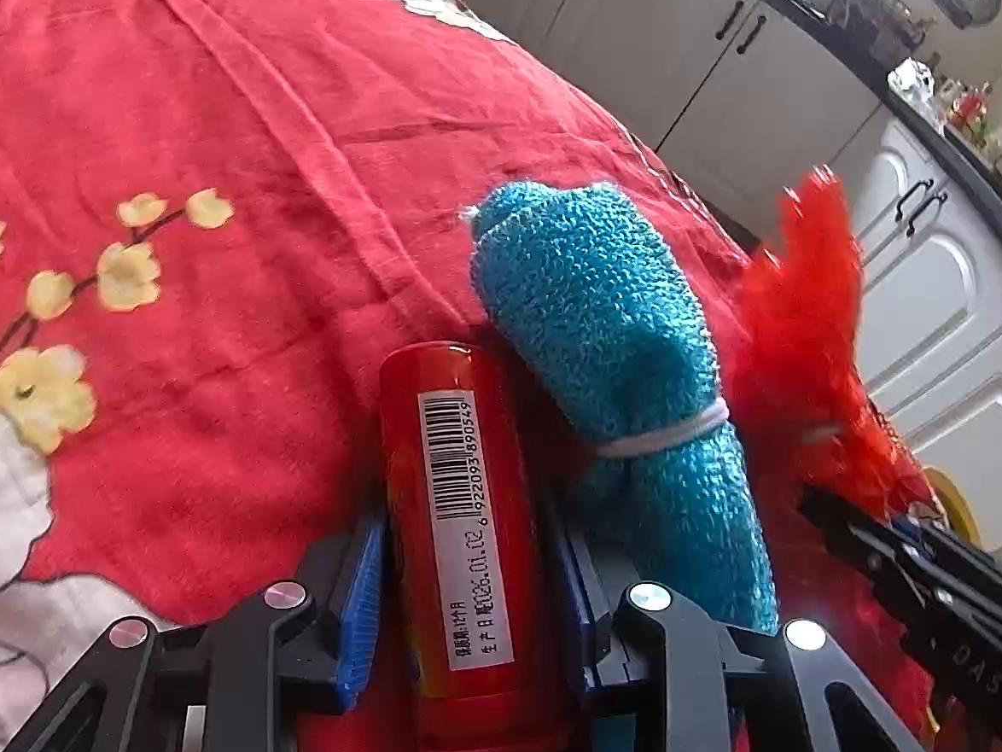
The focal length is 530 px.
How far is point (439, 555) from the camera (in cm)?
9.4
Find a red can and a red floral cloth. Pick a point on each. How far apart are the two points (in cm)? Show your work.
Red can: at (492, 704), depth ~ 8.4 cm
Red floral cloth: at (121, 203), depth ~ 12.8 cm
Offset in the image plane ~ 15.6 cm
Depth offset = 12.8 - 8.4 = 4.4 cm
Total distance = sqrt(offset in the image plane**2 + depth offset**2) = sqrt(15.6**2 + 4.4**2) = 16.2 cm
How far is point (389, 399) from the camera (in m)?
0.110
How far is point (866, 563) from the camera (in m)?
0.126
